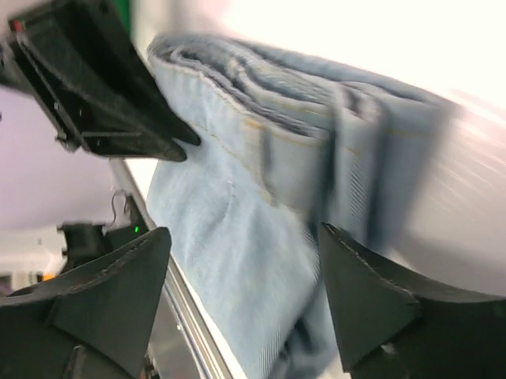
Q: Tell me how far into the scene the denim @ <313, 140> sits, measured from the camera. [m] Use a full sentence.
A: In this image, the depth of the denim @ <313, 140> is roughly 0.126 metres.
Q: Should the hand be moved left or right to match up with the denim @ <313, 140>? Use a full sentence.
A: Compared with the jaws, the denim @ <313, 140> is off to the right.
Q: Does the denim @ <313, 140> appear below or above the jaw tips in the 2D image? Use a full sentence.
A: In the 2D image, the denim @ <313, 140> is above the jaw tips.
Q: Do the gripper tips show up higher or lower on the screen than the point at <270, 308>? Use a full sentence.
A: The gripper tips are higher in the camera image.
